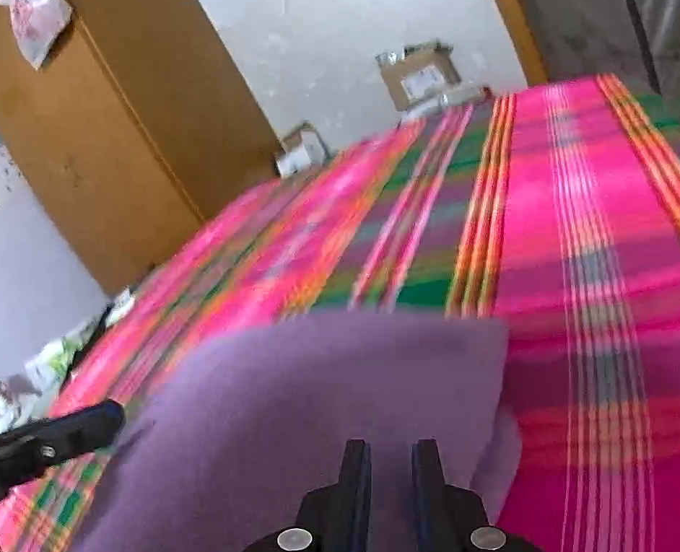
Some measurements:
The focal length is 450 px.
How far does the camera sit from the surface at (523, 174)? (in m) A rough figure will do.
Somewhere near 0.34 m.

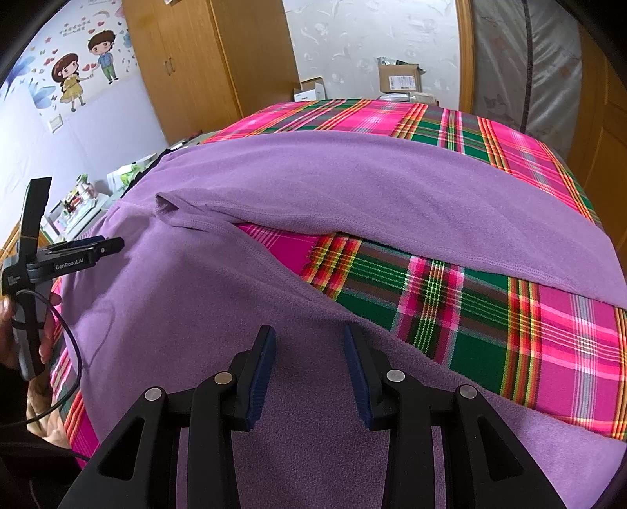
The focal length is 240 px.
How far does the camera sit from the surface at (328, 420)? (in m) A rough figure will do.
Somewhere near 0.10 m.

